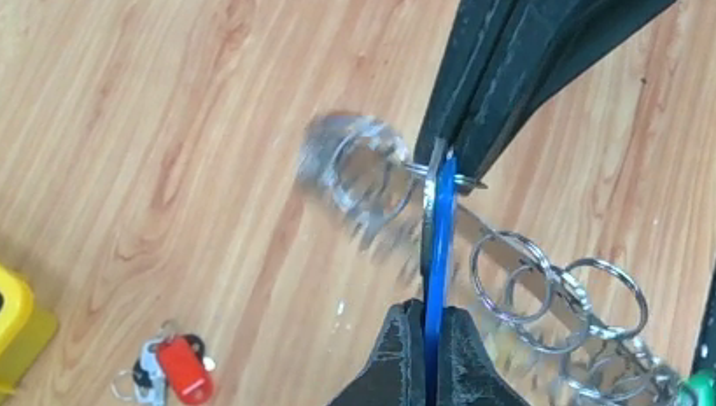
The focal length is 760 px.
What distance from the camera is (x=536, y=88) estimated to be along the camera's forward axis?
0.157m

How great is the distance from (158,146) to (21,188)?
10.5 cm

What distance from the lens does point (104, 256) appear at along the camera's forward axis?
0.533m

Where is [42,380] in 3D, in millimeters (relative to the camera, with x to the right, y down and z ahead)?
(-203, 116, 510)

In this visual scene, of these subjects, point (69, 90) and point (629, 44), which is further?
point (69, 90)

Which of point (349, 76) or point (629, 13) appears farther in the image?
point (349, 76)

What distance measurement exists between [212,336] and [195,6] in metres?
0.257

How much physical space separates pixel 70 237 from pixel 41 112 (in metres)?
0.107

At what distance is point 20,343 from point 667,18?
0.470 m

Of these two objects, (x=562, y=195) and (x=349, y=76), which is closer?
(x=562, y=195)

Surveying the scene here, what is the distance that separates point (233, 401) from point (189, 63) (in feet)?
0.822

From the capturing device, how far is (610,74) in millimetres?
491

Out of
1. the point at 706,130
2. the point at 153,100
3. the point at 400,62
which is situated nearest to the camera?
the point at 706,130

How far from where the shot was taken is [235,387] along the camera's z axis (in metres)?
0.476

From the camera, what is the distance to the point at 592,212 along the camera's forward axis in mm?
460

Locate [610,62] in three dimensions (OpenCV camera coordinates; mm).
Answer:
(169, -94, 494)

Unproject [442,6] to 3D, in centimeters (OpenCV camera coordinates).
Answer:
(6.1, -14.0, 54.1)

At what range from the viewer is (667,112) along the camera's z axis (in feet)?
1.546

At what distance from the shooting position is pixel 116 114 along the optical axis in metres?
0.574

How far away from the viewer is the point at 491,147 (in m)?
0.152

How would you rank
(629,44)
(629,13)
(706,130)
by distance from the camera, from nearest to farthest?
(629,13)
(706,130)
(629,44)

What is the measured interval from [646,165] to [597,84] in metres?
0.065

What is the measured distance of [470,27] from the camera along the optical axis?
0.145 meters
